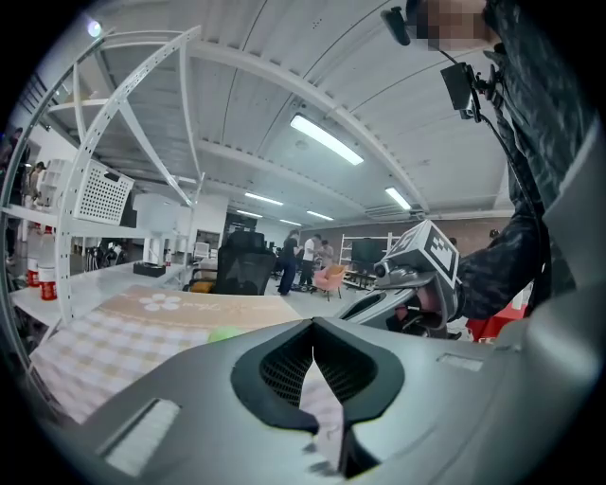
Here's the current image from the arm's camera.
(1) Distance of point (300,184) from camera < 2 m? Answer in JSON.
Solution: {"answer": false}
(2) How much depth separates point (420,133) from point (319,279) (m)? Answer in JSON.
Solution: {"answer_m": 2.07}
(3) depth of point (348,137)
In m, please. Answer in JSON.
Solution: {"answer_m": 1.86}
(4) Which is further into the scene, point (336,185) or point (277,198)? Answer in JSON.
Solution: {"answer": "point (277,198)"}
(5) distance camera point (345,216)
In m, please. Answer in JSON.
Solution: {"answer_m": 5.11}
